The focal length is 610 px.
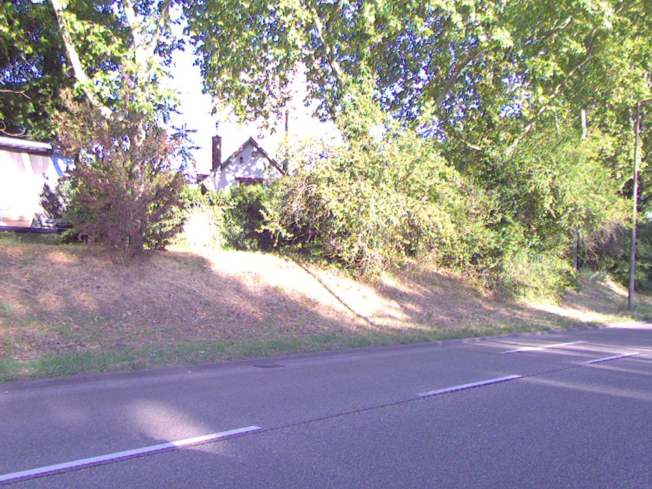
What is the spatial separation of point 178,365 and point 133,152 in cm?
725

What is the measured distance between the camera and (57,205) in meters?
19.8

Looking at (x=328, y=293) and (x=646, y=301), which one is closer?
(x=328, y=293)

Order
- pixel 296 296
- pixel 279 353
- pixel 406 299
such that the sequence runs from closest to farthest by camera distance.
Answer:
pixel 279 353
pixel 296 296
pixel 406 299

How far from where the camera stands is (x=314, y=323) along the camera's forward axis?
52.7 ft

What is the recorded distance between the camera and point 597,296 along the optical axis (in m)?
33.7

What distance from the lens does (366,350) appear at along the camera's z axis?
1370cm

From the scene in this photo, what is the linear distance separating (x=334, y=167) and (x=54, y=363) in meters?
15.1

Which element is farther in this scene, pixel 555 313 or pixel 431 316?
pixel 555 313

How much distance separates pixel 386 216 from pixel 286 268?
14.7 ft

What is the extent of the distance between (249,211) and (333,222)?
514 cm

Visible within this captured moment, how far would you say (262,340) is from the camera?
504 inches

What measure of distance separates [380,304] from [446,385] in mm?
10740

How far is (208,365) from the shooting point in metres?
10.4

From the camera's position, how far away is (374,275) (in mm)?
22203

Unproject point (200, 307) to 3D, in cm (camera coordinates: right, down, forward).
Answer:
(-310, 149, 1463)

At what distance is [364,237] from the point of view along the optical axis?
2167 cm

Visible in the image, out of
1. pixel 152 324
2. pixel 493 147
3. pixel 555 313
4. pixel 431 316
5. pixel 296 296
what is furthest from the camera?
pixel 493 147

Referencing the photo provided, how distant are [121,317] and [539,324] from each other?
1406 cm

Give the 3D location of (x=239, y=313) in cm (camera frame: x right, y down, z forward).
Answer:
(-219, 168, 1510)

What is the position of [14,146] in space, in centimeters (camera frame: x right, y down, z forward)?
(-1013, -312, 1870)

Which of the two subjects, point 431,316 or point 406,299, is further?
point 406,299

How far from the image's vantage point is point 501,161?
3056cm
